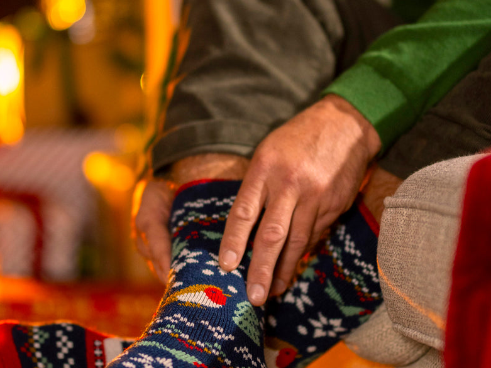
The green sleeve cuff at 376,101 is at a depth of 95 cm.
